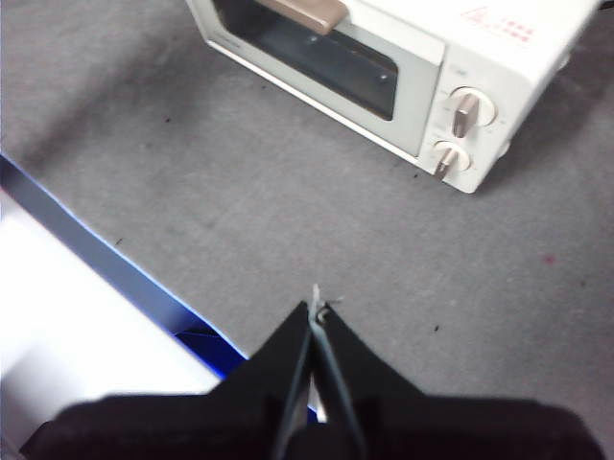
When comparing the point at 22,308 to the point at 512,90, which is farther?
the point at 22,308

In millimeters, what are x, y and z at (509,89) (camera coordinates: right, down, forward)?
(129, -92, 287)

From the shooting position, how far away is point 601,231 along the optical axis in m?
0.439

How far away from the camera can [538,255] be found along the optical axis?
0.437 metres

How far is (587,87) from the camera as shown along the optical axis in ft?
1.624

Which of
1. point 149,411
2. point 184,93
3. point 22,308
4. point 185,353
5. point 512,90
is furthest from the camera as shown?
point 184,93

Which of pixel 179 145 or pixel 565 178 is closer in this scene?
pixel 565 178

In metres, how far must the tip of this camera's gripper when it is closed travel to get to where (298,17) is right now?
0.262

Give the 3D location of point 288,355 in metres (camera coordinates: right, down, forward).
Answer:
(-0.006, 0.028, 0.094)

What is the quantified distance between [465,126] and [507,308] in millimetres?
200

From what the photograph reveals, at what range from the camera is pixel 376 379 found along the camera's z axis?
8.5 cm

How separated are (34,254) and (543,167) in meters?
0.569

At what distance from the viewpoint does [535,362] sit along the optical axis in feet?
1.330

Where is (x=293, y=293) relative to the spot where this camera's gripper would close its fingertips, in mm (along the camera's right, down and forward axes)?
(-22, 42, 311)

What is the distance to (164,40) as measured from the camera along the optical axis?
0.573 metres

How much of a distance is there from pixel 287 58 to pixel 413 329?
0.995 feet

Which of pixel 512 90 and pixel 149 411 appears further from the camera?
pixel 512 90

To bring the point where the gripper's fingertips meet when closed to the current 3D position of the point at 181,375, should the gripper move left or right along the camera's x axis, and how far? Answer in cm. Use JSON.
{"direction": "left", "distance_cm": 13.2}

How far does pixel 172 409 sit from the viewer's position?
55 mm

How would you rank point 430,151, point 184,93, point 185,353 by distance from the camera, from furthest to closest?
point 184,93
point 185,353
point 430,151

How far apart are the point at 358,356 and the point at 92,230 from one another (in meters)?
0.472

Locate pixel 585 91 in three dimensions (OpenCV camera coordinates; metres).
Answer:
(0.308, -0.156, 0.494)

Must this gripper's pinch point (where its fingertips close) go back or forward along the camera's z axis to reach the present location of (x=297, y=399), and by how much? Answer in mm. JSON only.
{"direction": "back", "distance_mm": 36}

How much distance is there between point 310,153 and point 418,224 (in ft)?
0.482

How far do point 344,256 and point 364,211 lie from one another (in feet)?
0.181

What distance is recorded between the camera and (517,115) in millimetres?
302

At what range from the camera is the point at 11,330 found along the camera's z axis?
459 mm
